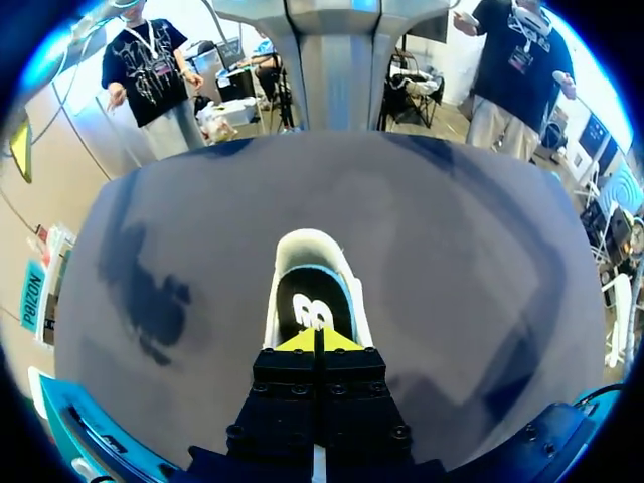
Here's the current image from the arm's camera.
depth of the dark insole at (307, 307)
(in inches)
5.8 inches
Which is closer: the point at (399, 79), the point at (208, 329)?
the point at (208, 329)
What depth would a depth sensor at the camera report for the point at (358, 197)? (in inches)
12.2 inches
